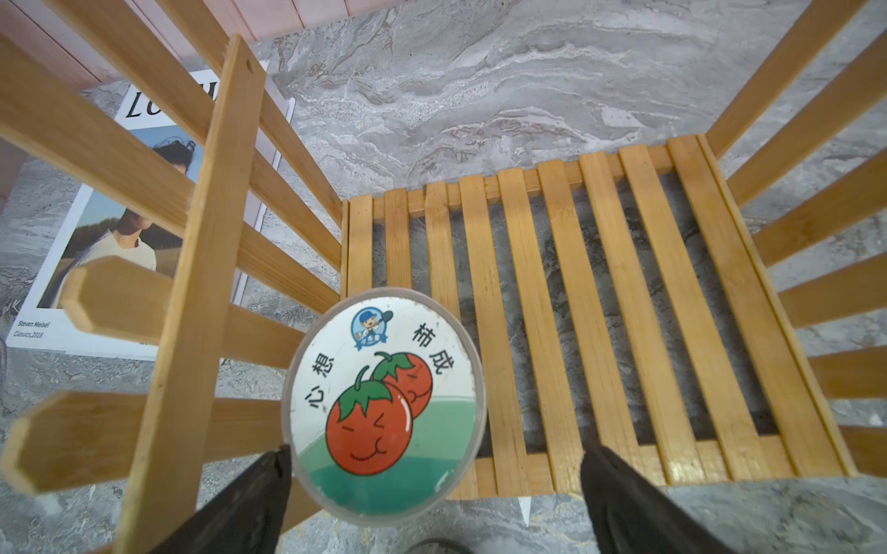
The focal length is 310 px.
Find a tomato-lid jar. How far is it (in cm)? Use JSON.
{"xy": [383, 414], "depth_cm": 11.6}
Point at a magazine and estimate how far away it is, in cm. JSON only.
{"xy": [103, 229], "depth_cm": 26.7}
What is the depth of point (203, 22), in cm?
13.3
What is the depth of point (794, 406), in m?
0.17
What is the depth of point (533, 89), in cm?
28.3
